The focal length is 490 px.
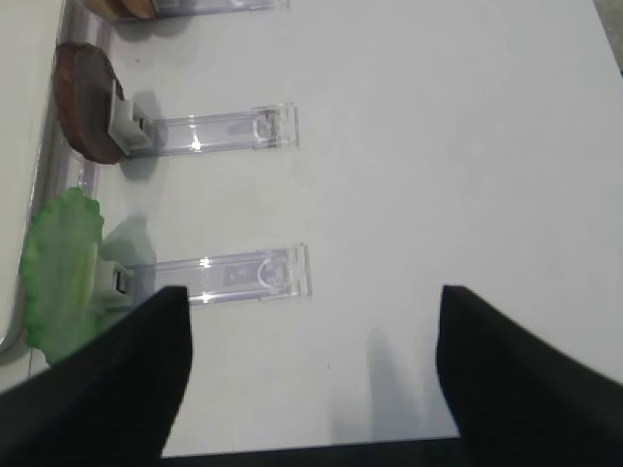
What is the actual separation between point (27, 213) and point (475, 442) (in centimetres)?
38.8

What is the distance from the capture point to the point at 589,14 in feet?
1.39

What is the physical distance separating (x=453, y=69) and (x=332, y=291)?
0.716 feet

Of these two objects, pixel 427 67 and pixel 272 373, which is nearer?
pixel 272 373

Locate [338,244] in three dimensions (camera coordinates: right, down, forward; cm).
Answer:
(2.0, 0.8, 36.6)

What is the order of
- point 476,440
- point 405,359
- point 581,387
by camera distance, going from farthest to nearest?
point 405,359 > point 476,440 > point 581,387

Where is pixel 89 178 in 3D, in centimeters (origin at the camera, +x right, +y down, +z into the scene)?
(-17.9, -4.5, 40.0)

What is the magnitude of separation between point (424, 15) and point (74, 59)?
292 millimetres

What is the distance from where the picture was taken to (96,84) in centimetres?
35.0

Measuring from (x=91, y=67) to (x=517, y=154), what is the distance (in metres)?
0.32

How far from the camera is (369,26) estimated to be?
1.428 ft

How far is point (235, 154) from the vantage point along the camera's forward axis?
1.309 feet

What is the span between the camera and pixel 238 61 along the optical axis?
0.43 metres

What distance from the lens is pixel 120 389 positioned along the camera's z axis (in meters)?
0.08

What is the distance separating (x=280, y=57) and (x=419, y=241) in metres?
0.21

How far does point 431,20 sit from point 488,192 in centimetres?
17.2

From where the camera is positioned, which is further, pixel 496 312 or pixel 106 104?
pixel 106 104

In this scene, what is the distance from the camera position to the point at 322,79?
0.42m

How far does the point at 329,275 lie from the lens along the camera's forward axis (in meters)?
0.36

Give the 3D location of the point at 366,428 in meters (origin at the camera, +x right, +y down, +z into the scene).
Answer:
(0.035, 0.125, 0.320)

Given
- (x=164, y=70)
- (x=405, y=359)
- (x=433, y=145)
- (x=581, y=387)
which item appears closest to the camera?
(x=581, y=387)

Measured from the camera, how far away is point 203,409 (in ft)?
1.08

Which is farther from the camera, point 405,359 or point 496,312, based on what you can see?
point 405,359
